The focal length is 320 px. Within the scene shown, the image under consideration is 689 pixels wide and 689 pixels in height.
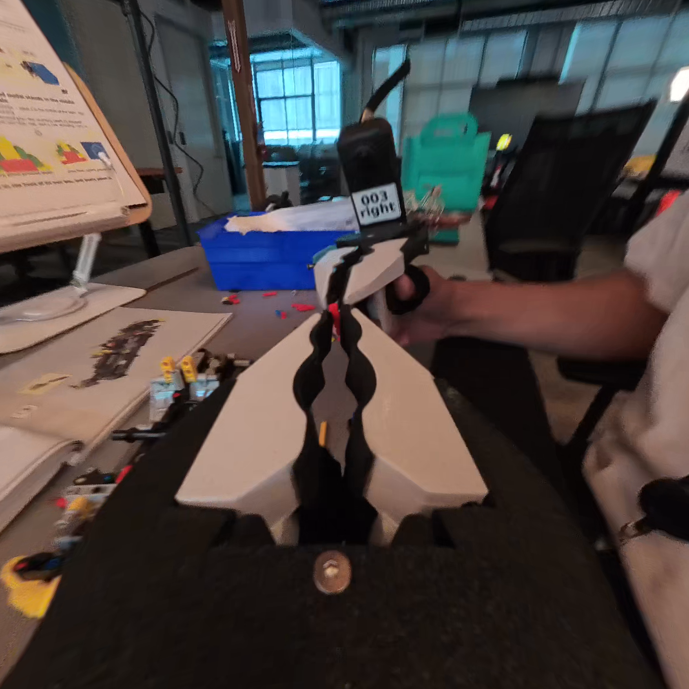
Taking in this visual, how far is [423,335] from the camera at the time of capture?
0.33 meters

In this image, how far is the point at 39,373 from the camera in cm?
33.6

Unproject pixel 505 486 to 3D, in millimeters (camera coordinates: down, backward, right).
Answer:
(30, -67, 34)

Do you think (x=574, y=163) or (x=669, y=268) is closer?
(x=669, y=268)

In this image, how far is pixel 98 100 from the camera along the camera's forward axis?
356.9 centimetres

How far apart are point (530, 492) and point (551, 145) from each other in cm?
146.5

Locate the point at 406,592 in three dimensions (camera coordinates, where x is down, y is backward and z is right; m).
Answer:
(0.037, -0.047, 0.009)

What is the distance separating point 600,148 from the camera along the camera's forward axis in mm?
975

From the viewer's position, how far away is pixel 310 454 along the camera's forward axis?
74mm

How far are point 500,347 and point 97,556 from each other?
1.242 feet

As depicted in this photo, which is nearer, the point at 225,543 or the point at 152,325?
the point at 225,543

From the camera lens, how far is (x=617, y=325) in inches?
13.37

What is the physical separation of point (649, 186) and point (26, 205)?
3.197 ft

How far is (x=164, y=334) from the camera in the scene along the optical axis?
1.360 ft

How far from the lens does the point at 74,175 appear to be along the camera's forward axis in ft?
1.41

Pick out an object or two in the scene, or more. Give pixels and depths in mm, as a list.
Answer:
- stand (85, 261): 508 mm
- blue bin (262, 256): 522 mm

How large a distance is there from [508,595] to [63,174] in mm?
606

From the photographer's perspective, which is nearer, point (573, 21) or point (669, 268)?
point (669, 268)
